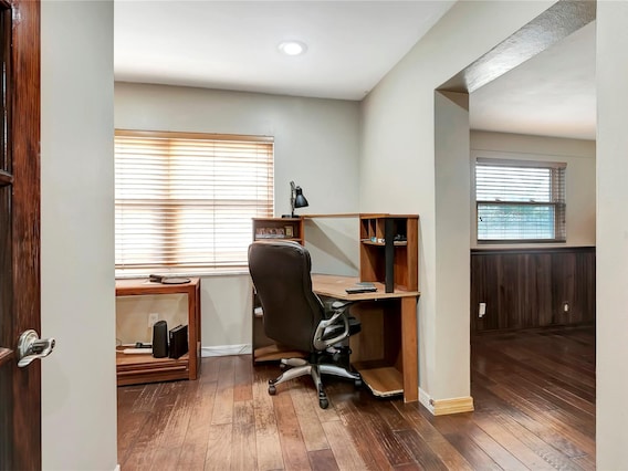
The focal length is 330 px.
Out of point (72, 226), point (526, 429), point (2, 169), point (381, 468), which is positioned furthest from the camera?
point (526, 429)

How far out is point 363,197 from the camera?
134 inches

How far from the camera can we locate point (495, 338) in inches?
146

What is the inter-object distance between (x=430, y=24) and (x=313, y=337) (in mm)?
2182

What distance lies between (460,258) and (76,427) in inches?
84.6

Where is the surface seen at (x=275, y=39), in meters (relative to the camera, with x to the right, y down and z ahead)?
(-0.27, -1.37, 2.31)

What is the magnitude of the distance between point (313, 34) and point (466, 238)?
1718 mm

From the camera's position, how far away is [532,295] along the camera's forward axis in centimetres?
393

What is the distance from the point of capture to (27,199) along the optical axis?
72 cm

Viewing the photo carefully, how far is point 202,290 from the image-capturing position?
313 centimetres

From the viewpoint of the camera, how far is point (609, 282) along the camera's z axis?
1.11 m

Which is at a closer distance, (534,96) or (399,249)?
(399,249)

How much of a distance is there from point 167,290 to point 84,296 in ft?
4.86

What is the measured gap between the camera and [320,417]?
2.09 m

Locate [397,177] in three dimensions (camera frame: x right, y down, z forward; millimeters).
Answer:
(668, -467, 2668)

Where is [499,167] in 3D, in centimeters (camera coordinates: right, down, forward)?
(220, -81, 397)

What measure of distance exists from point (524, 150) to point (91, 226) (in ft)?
14.7

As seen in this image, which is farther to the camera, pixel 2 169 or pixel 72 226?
pixel 72 226

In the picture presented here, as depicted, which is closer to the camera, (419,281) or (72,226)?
(72,226)

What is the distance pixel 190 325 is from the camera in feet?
8.61

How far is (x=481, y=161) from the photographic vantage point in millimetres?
3901

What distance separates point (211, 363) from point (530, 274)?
3.65 m

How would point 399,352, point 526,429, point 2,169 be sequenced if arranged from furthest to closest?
point 399,352 > point 526,429 > point 2,169
